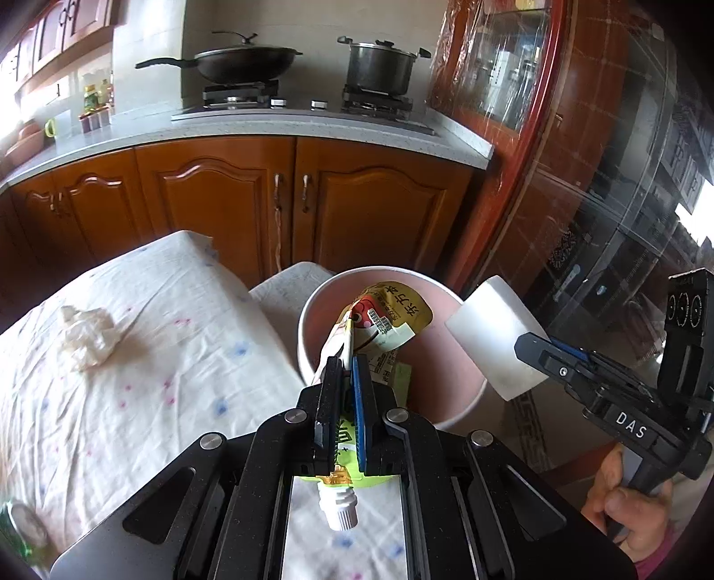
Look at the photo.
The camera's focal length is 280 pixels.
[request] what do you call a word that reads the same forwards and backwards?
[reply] a palindrome
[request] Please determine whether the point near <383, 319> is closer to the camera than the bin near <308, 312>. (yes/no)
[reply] yes
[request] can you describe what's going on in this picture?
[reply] a black gripper in a kitchen is holding some colorful packaging with a white cap, in front of a round container with a pink inside. a person's hand holds another black device on the right. behind them are brown cabinets and a stove with a wok and a pot on it.
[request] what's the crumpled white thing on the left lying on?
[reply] it's lying on a table covered with a white cloth that has small colored spots.
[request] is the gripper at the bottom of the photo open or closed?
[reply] closed on some packaging
